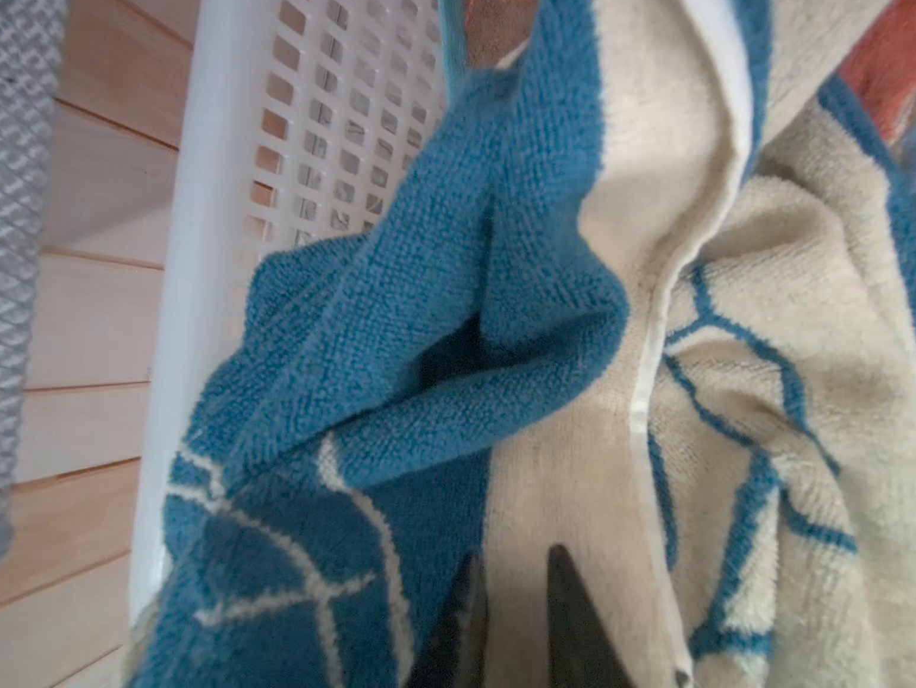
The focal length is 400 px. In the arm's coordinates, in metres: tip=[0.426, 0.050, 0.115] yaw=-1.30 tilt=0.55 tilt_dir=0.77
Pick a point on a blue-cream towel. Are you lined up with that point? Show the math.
Blue-cream towel: pixel (450, 284)
Where the gripper would land: (512, 572)
Offset right in the image ≈ -0.012 m
Offset up in the image ≈ 0.062 m
Image right, in the arm's axes = (cos(yaw), sin(yaw)) = (cos(-1.30), sin(-1.30)) = (0.267, -0.964)
Image up, in the arm's axes = (-sin(yaw), cos(yaw)) = (0.964, 0.267)
Move = offset right · image right + offset up · image up = -0.012 · (0.267, -0.964) + 0.062 · (0.964, 0.267) = (0.057, 0.028) m
Goal = tip + move = (0.426, 0.050) + (0.057, 0.028) = (0.483, 0.078) m
Distance to move = √(0.057² + 0.028²) = 0.064 m
Lined up (within 0.02 m)? 0.064 ≥ 0.02, so no
